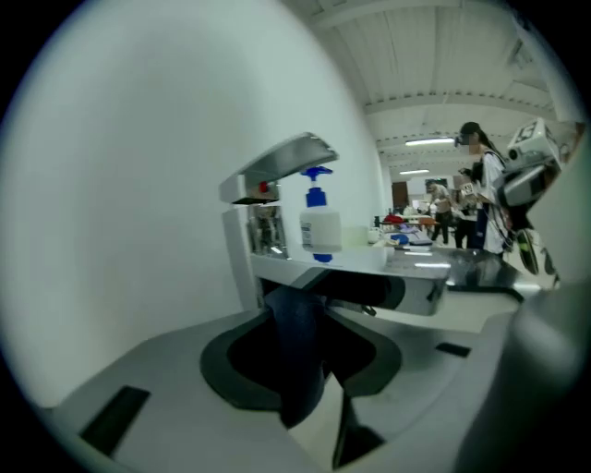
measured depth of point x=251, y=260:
97 mm.
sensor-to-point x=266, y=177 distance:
101 mm.
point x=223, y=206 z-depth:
164 mm.
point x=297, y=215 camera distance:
292 mm.
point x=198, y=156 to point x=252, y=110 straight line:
142 mm.
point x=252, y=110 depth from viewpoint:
186 mm.
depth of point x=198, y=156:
130 mm.
